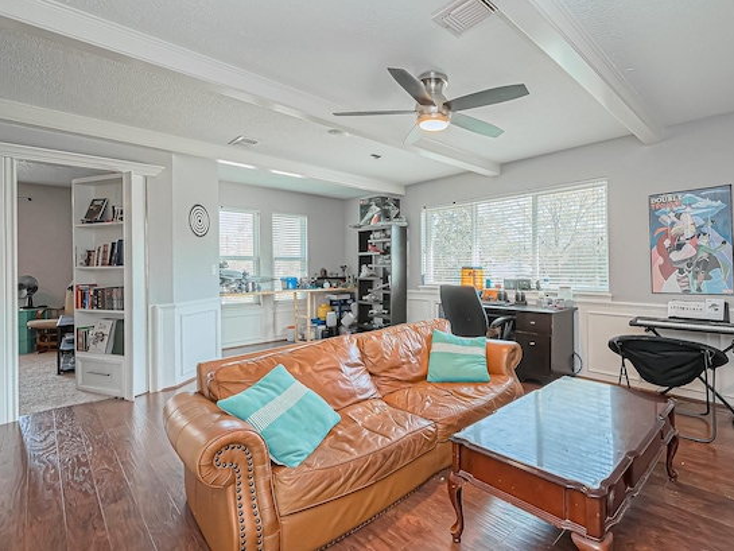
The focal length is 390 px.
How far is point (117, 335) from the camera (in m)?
4.062
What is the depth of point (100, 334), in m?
4.078
